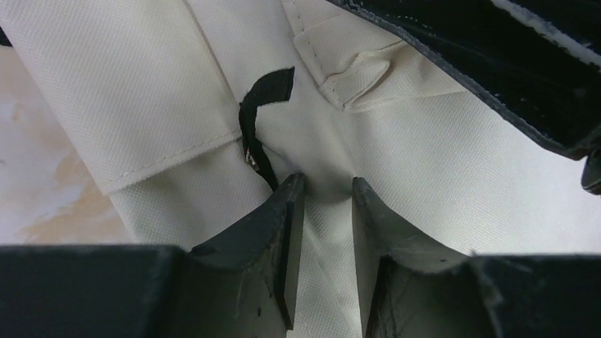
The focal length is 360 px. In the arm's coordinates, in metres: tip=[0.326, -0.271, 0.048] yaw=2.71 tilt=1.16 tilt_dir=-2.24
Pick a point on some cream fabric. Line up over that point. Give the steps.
Cream fabric: pixel (379, 121)
Going straight down, the gripper lands at: (325, 187)
Error right in the image ≈ 0.010 m
Error up in the image ≈ 0.023 m
Image right, in the arm's axes = (cos(yaw), sin(yaw)) = (cos(2.71), sin(2.71)) = (-0.908, 0.418)
Image up, in the arm's axes = (-sin(yaw), cos(yaw)) = (-0.418, -0.908)
Move = error right * image right + error up * image up = 0.010 * (-0.908, 0.418) + 0.023 * (-0.418, -0.908) = (-0.019, -0.017) m
New position = tip + move = (0.326, -0.271) + (-0.019, -0.017) = (0.307, -0.288) m
Distance to move = sqrt((-0.019)^2 + (-0.017)^2) = 0.025 m
Lined up to begin with (within 0.02 m)? 0.025 >= 0.02, so no
